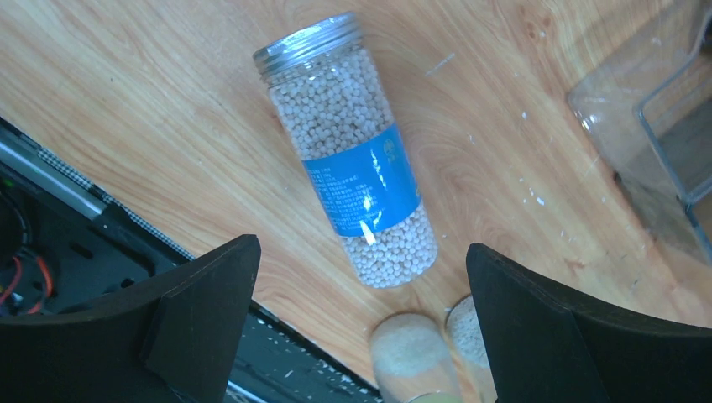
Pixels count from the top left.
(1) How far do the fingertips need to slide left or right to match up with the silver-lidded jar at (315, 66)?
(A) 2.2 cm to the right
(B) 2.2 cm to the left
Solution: B
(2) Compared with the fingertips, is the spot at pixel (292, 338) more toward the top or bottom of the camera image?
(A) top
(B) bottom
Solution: B
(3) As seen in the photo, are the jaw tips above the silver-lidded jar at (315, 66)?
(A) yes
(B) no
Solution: B
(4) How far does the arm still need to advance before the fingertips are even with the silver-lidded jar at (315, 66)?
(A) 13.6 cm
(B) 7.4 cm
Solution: B
